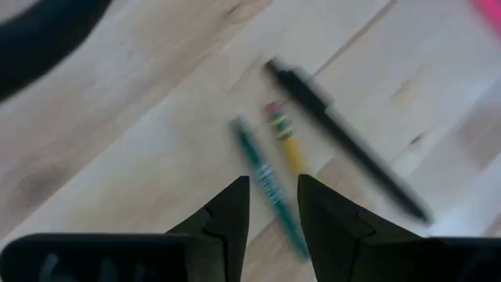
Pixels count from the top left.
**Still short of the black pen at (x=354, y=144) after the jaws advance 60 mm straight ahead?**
No

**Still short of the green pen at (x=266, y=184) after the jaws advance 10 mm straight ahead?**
Yes

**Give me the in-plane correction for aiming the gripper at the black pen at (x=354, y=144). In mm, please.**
Right 48 mm, then up 5 mm

